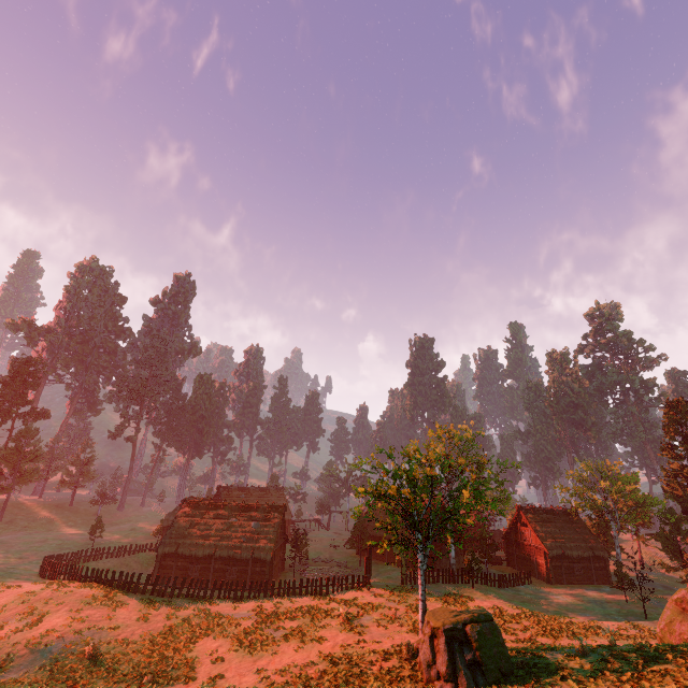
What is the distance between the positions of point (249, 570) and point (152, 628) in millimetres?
15962

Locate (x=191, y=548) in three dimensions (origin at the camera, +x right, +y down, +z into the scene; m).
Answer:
(-16.20, 21.80, 36.62)

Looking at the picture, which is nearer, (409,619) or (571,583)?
(409,619)

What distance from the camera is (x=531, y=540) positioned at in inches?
1735

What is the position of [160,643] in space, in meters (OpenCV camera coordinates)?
(-10.82, 17.68, 20.31)

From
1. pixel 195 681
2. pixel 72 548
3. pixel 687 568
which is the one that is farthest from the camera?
pixel 72 548

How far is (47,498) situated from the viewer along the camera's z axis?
6550 cm

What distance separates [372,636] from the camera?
68.3 ft

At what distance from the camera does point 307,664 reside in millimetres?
17672

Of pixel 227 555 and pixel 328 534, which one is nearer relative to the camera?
pixel 227 555

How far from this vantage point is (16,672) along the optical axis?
16.7 meters

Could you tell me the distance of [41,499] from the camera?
63.6 meters

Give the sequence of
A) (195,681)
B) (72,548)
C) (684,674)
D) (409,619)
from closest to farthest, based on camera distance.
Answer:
(684,674)
(195,681)
(409,619)
(72,548)

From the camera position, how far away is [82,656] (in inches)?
717

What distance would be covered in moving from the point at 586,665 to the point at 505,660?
2.97m

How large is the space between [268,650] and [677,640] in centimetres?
2158

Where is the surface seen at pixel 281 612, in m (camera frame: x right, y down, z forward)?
(-4.51, 19.22, 24.66)

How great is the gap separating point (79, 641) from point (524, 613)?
99.9 ft

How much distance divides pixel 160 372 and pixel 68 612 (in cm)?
6210

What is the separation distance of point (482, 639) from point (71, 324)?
9318cm

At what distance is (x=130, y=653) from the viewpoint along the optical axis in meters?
19.2

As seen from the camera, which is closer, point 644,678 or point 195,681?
point 644,678

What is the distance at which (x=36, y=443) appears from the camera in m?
55.1
